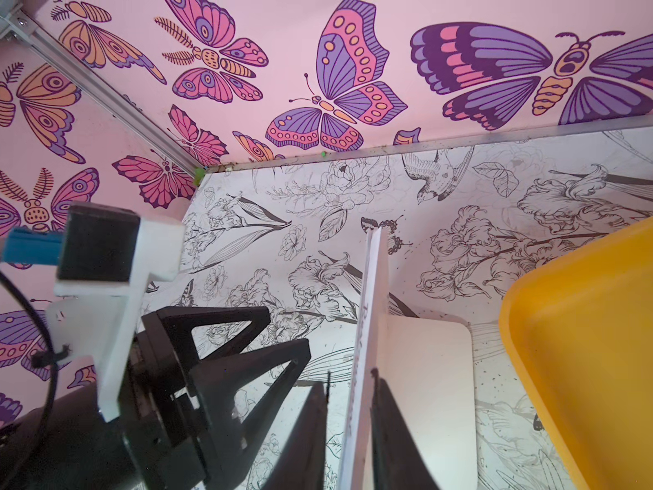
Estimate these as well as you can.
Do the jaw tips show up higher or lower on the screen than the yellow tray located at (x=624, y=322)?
Lower
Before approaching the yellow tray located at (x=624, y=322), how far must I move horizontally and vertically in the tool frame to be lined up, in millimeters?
Right: 257 mm; down: 90 mm
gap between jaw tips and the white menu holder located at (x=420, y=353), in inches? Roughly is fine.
About 9 in
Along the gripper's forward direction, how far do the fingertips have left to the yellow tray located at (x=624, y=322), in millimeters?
About 137 mm
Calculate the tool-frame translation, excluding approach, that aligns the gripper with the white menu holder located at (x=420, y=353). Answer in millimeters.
Right: 81 mm; down: 155 mm
